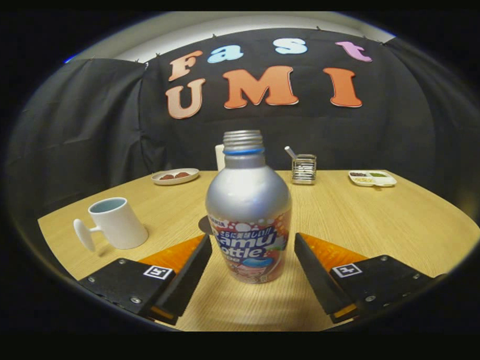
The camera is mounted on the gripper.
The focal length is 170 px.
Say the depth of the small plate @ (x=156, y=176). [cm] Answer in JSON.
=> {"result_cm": 67.3}
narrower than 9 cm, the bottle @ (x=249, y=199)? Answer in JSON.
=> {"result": true}
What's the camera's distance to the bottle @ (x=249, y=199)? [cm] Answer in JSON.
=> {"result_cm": 11.6}
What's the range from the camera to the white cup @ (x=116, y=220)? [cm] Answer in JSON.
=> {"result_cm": 19.4}
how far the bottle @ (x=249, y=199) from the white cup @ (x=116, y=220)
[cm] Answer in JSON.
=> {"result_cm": 22.2}
